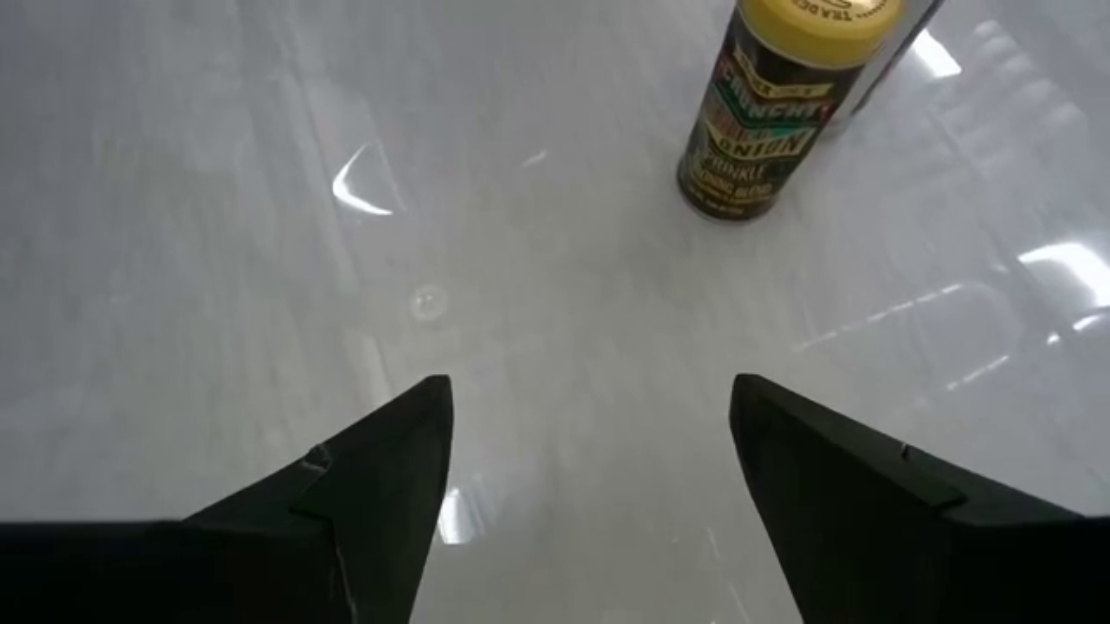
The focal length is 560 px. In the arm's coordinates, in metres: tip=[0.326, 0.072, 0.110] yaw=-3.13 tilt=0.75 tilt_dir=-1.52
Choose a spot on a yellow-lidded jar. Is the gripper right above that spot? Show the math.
Yellow-lidded jar: at (781, 104)
Going straight down, the gripper lands at: (593, 475)
Gap right in the image ≈ 0.066 m
Gap up in the image ≈ 0.115 m
Image right, in the arm's axes = (cos(yaw), sin(yaw)) = (cos(-3.13), sin(-3.13)) = (-1.000, -0.012)
Image up, in the arm's axes = (-sin(yaw), cos(yaw)) = (0.012, -1.000)
Move = gap right * image right + gap up * image up = 0.066 * (-1.000, -0.012) + 0.115 * (0.012, -1.000) = (-0.065, -0.116) m
Goal = tip + move = (0.326, 0.072) + (-0.065, -0.116) = (0.261, -0.044) m
Length of the move = sqrt((-0.065)^2 + (-0.116)^2) = 0.133 m
Lined up (within 0.02 m)? 0.133 >= 0.02, so no
